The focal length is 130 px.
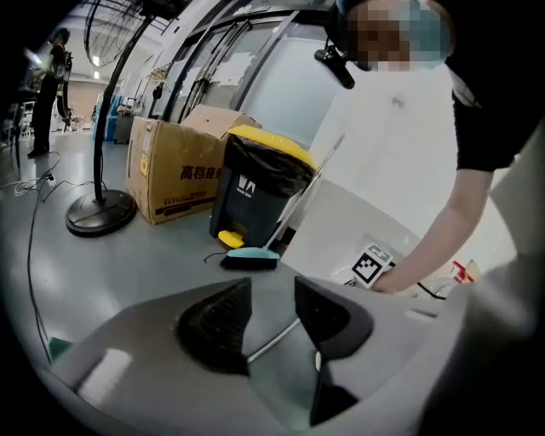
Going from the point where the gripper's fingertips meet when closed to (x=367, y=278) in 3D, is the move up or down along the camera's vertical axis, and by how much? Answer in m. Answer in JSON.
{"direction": "down", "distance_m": 0.082}

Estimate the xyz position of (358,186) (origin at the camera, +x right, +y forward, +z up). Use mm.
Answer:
(474, 643, 169)

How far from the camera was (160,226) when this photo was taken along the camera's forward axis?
0.511m

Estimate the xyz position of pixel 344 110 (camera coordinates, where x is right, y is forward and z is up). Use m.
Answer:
(0.394, 0.545, 0.602)

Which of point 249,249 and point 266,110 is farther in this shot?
point 266,110

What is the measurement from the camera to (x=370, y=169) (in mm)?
596

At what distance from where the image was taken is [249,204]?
507 millimetres

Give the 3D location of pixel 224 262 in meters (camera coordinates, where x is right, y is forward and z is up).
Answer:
(-0.212, 0.504, -0.195)

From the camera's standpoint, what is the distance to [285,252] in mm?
678

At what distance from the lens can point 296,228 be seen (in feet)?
2.664

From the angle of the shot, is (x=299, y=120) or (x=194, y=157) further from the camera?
(x=299, y=120)

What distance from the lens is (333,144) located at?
62.1cm

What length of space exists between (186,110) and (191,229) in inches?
68.27

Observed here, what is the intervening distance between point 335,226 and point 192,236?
68.4cm

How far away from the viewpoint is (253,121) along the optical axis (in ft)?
2.434

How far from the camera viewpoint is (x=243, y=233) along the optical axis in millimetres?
569

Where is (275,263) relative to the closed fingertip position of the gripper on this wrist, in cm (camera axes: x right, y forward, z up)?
(-0.3, 51.9, -18.6)

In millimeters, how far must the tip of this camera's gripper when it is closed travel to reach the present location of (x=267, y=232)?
426

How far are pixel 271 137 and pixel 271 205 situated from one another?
24.1 cm

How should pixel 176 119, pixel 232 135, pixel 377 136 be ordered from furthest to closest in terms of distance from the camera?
pixel 176 119
pixel 377 136
pixel 232 135

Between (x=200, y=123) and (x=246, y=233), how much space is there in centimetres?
77.8

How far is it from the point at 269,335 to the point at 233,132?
72.3 cm

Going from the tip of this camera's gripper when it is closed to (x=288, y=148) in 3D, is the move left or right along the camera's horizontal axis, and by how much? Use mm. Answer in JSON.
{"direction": "right", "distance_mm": 34}

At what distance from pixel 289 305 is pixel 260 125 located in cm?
112.2

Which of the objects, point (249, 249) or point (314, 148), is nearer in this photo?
point (249, 249)

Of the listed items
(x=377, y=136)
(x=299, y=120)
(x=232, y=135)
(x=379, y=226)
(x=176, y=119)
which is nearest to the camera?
(x=232, y=135)

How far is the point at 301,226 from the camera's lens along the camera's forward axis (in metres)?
0.610
